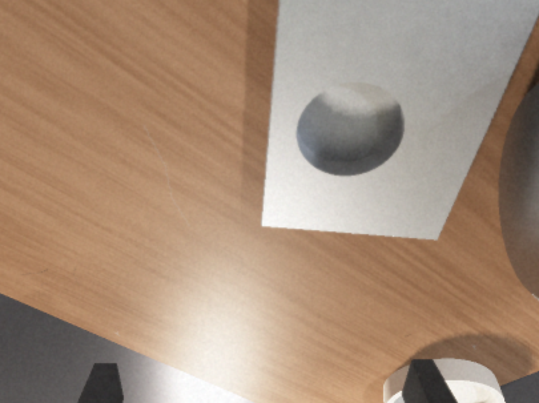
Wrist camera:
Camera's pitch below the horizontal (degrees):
51°
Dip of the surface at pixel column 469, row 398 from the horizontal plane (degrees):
0°
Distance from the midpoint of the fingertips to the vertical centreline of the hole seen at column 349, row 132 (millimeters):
61 mm
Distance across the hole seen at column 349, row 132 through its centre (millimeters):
32 mm
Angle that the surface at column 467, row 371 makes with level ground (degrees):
87°
